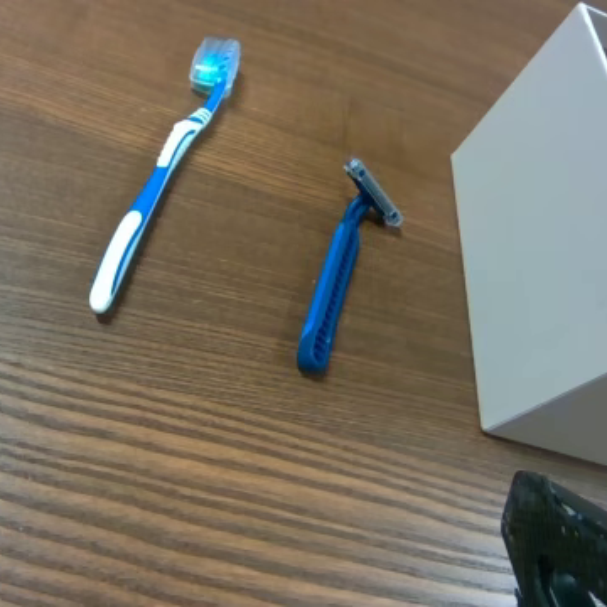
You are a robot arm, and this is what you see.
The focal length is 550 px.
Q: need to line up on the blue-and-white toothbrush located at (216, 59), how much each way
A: 1.6 cm left, then 6.1 cm up
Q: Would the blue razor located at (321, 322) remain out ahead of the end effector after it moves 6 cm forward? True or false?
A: True
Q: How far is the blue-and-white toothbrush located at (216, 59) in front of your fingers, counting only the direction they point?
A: 25.9 cm
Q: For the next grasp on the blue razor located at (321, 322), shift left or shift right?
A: Right
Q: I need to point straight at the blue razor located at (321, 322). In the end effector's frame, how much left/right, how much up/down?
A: 3.3 cm right, then 3.7 cm down
